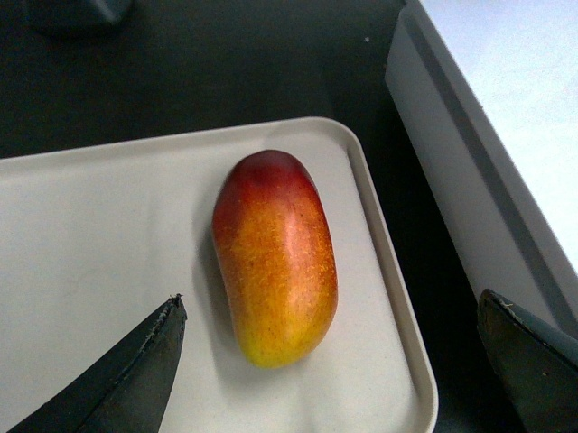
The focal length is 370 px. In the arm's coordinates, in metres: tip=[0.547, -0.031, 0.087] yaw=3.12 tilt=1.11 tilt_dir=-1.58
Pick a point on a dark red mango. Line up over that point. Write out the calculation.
Dark red mango: pixel (275, 257)
Spot straight below the gripper: (323, 377)
Gap right in the image: about -0.020 m
Gap up in the image: about 0.042 m
Image right, in the arm's axes = (cos(yaw), sin(yaw)) = (cos(3.12), sin(3.12)) = (-1.000, 0.022)
Image up, in the arm's axes = (-sin(yaw), cos(yaw)) = (-0.022, -1.000)
Move = gap right * image right + gap up * image up = -0.020 * (-1.000, 0.022) + 0.042 * (-0.022, -1.000) = (0.019, -0.042) m
New position = tip + move = (0.547, -0.031) + (0.019, -0.042) = (0.566, -0.073) m
Length of the move = sqrt(0.019^2 + (-0.042)^2) = 0.046 m
Lined up already (within 0.02 m)? 0.046 >= 0.02, so no
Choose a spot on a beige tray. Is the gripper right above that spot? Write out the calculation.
Beige tray: pixel (109, 234)
Spot straight below the gripper: (323, 377)
Gap right in the image: about -0.133 m
Gap up in the image: about 0.088 m
Image right, in the arm's axes = (cos(yaw), sin(yaw)) = (cos(3.12), sin(3.12)) = (-1.000, 0.022)
Image up, in the arm's axes = (-sin(yaw), cos(yaw)) = (-0.022, -1.000)
Move = gap right * image right + gap up * image up = -0.133 * (-1.000, 0.022) + 0.088 * (-0.022, -1.000) = (0.131, -0.091) m
New position = tip + move = (0.547, -0.031) + (0.131, -0.091) = (0.678, -0.122) m
Length of the move = sqrt(0.131^2 + (-0.091)^2) = 0.160 m
Lined up (within 0.02 m)? 0.160 >= 0.02, so no
